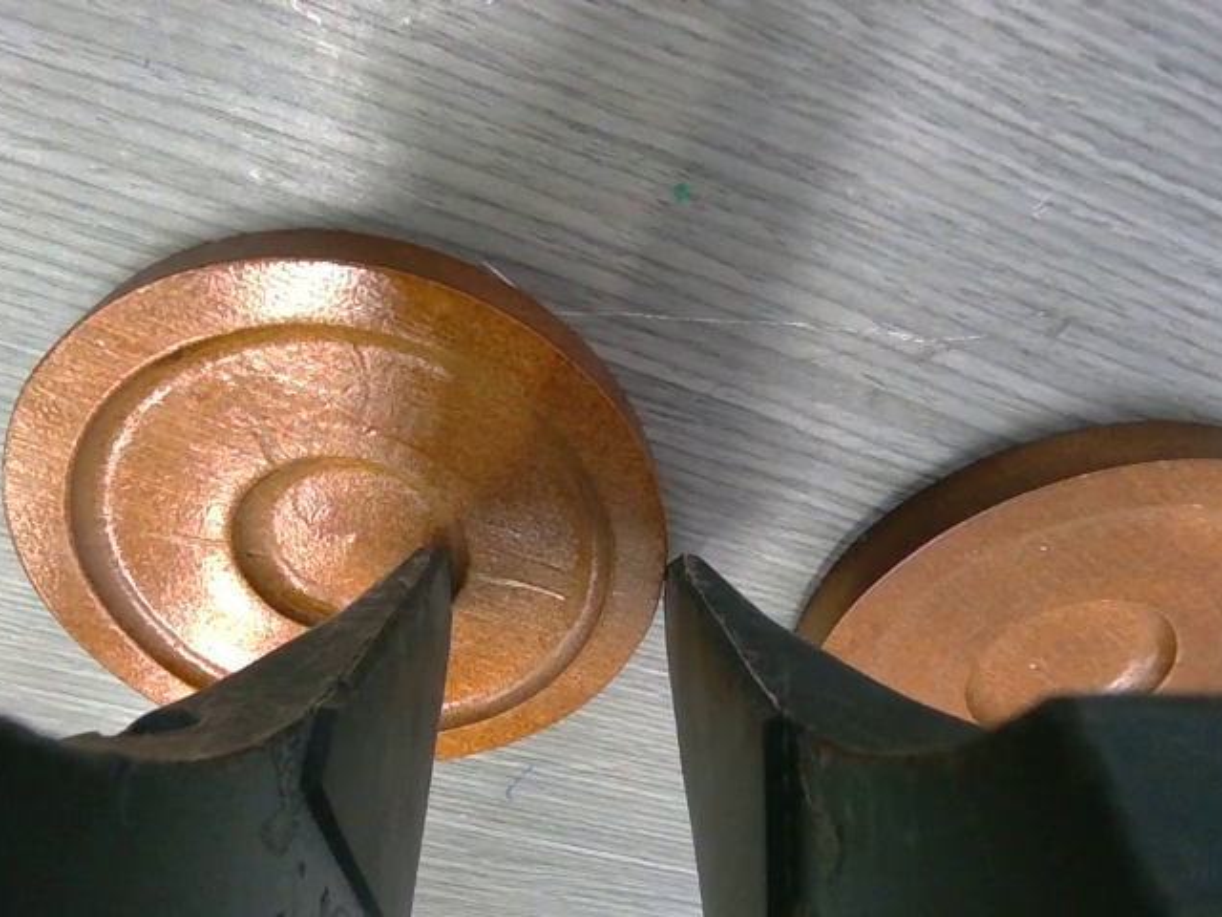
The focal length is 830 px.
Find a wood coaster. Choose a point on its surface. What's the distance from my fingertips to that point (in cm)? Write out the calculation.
Where the fingertips would meet: pixel (555, 569), depth: about 14.9 cm
Wood coaster: pixel (316, 405), depth: about 12.6 cm
Ahead = object depth - fingertip depth = 12.6 - 14.9 = -2.3 cm
Right of the fingertips: about -3.6 cm
Down from the fingertips: about -2.8 cm
Straight-line distance = sqrt(ahead^2 + right^2 + down^2) = sqrt((-2.3)^2 + (-3.6)^2 + (-2.8)^2) = 5.1 cm
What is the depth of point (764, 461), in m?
0.14
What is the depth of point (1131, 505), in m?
0.14
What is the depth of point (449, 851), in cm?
21.2
